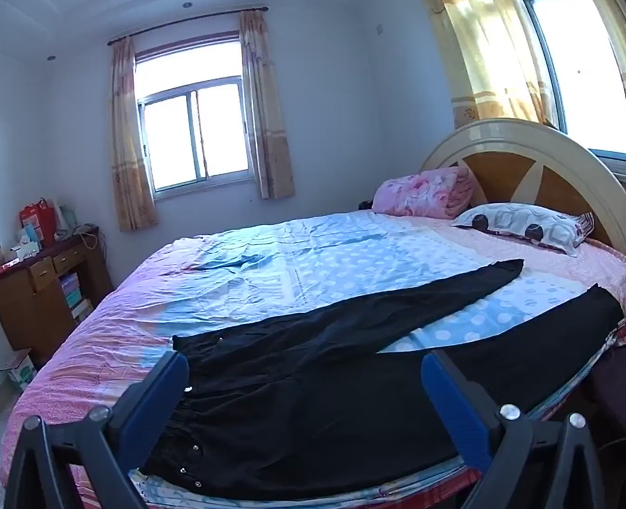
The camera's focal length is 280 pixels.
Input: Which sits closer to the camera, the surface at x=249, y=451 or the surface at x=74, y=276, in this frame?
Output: the surface at x=249, y=451
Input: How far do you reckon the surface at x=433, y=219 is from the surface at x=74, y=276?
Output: 2.50 metres
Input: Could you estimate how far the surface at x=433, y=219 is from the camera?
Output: 1.32 metres
